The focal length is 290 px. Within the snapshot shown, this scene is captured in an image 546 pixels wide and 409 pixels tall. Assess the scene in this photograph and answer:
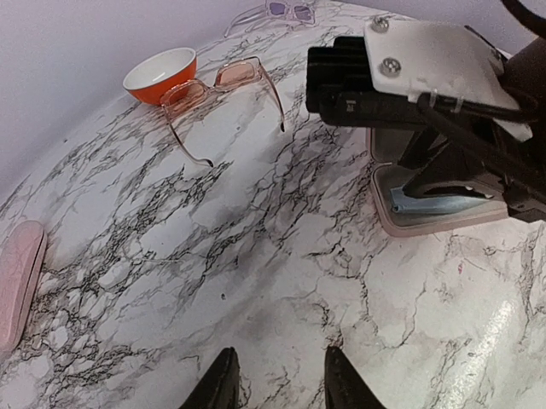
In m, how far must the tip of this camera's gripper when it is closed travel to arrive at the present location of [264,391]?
0.11

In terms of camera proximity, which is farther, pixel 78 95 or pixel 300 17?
pixel 300 17

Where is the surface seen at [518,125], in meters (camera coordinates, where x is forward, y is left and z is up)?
(0.087, -0.099, 0.035)

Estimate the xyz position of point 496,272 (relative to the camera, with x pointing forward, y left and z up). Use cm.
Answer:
(18.7, -18.0, -5.1)

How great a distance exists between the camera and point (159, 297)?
221 mm

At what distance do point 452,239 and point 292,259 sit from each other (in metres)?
0.14

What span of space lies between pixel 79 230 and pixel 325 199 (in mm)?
275

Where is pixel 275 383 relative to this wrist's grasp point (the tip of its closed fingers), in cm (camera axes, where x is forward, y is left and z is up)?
(8.0, 0.3, -6.5)

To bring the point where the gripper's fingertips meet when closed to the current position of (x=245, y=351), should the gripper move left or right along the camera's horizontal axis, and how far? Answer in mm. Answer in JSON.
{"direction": "left", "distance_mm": 25}

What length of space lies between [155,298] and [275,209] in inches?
5.16

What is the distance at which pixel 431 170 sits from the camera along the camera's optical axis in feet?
0.49

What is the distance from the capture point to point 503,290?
0.18m

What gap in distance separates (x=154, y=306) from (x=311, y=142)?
0.22 meters

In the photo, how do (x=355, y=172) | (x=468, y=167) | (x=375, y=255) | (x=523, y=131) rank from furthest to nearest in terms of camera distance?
(x=355, y=172) > (x=375, y=255) > (x=468, y=167) > (x=523, y=131)

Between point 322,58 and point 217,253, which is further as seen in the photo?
point 217,253

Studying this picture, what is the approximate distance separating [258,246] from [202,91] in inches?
10.64

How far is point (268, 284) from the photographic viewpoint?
0.22 meters

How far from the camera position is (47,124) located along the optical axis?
391 millimetres

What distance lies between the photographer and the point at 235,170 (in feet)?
0.95

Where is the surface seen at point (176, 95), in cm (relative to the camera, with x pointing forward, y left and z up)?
(36.4, 14.3, 16.1)

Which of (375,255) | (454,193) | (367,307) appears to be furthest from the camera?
(375,255)

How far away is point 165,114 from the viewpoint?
37.4 centimetres

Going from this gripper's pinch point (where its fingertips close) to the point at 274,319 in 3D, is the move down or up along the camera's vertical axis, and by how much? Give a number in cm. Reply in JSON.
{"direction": "down", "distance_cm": 2.6}

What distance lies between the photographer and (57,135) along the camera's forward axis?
417 mm

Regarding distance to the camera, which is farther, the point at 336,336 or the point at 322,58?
the point at 336,336

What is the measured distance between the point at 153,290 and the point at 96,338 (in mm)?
74

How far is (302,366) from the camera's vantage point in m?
0.18
